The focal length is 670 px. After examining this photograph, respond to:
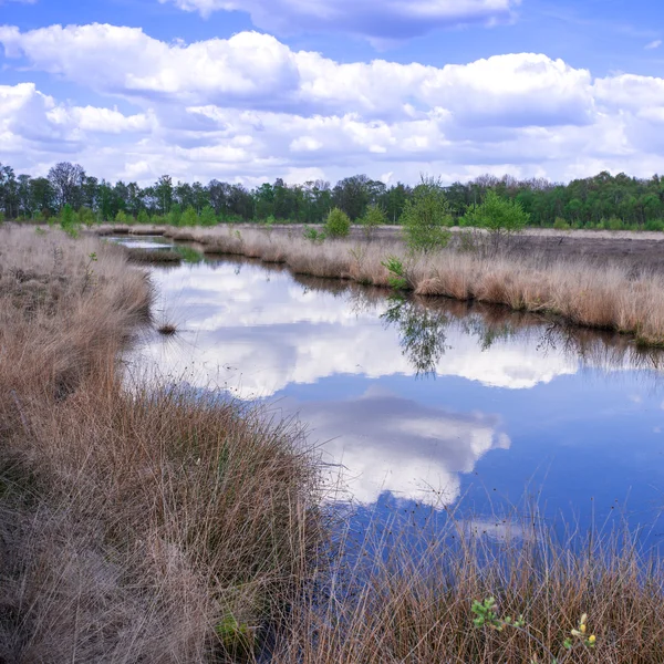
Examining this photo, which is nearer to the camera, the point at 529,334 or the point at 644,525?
the point at 644,525

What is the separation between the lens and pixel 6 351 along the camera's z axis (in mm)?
5832

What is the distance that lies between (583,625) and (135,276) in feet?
44.8

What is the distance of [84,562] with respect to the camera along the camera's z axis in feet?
10.8

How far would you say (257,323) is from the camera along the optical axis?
13055mm

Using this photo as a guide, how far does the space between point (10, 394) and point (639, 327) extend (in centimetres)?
979

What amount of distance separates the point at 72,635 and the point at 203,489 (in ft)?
4.15

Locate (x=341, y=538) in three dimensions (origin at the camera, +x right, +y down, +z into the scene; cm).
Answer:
(6, 128, 417)

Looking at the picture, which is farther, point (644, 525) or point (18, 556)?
point (644, 525)

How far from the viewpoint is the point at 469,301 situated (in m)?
15.9

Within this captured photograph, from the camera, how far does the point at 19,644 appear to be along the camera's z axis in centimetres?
269

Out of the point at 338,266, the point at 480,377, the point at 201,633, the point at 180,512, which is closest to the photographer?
the point at 201,633

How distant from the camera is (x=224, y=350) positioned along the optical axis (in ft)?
33.5

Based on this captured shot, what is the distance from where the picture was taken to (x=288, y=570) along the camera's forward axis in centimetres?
377

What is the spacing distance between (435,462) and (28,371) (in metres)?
3.62

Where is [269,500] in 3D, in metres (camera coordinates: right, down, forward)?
(-0.38, 1.03, 4.09)

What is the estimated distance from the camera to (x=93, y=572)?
321 cm

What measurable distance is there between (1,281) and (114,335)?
2191 millimetres

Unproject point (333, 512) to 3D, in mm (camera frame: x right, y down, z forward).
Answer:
(11, 1245, 4625)

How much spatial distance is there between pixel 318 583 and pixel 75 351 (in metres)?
4.42

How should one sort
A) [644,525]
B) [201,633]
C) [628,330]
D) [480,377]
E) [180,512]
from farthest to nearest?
[628,330] > [480,377] > [644,525] > [180,512] > [201,633]

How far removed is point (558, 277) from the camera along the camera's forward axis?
14.6m

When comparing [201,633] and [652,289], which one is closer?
[201,633]
